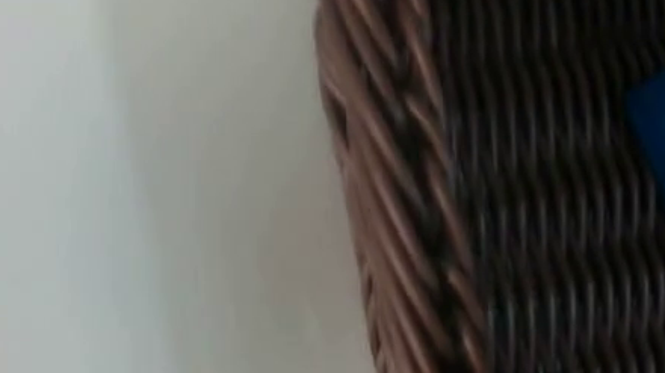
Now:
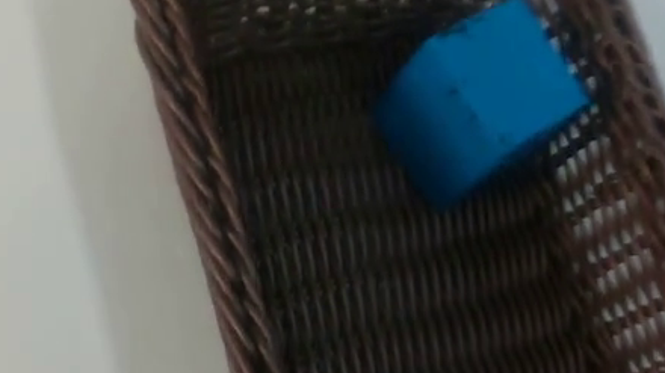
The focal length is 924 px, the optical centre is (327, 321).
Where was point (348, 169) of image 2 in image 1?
[576, 186]
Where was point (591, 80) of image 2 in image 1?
out of view
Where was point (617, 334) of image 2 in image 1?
out of view
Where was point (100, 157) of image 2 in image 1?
[197, 149]
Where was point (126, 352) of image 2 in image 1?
out of view
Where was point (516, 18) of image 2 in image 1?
out of view
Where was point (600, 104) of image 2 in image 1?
out of view
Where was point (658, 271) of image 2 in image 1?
out of view
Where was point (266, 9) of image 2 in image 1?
out of view
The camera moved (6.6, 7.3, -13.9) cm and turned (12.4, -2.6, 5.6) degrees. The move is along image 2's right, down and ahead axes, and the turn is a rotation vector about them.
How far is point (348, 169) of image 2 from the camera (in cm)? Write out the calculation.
Same point in image 1: (576, 186)
Lens distortion: small
Without the rotation = (576, 186) rotated by (-12.4, 2.6, -5.6) degrees = (614, 361)
Parallax in x = 614 - 348 = 266 px
Pixels from centre = 614 - 327 = 287 px
Depth = (focal length × move right - pixels from centre × move ahead) / parallax = (924 × 6.6 - 287 × (-13.9)) / 266 = (6098.4 - (-3989.3)) / 266 = 10087.7 / 266 = 37.9 cm
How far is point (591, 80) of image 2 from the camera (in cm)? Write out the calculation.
Same point in image 1: out of view, so can't triangulate
Depth by eye ≈ 37.6 cm
